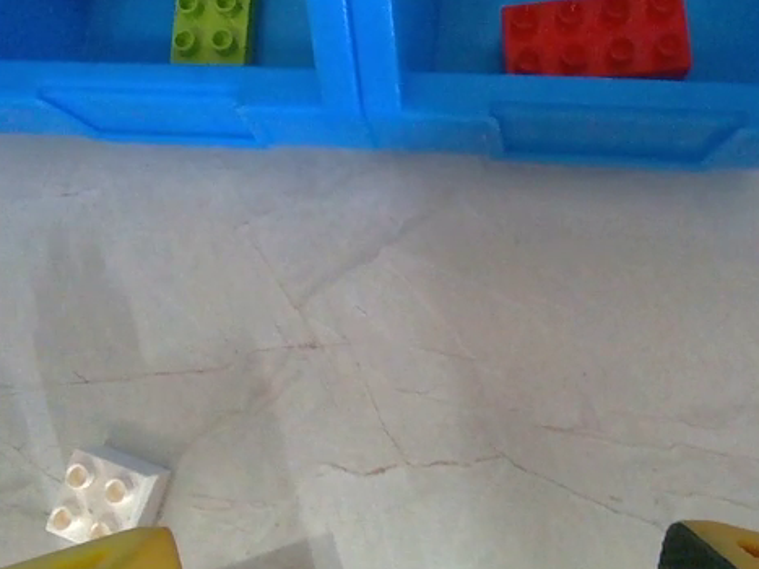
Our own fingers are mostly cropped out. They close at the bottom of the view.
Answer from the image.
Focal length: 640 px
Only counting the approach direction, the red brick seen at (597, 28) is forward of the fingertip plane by 18.1 cm.
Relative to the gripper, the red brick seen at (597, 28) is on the right.
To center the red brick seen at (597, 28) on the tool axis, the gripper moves 6.4 cm right and 6.6 cm up.
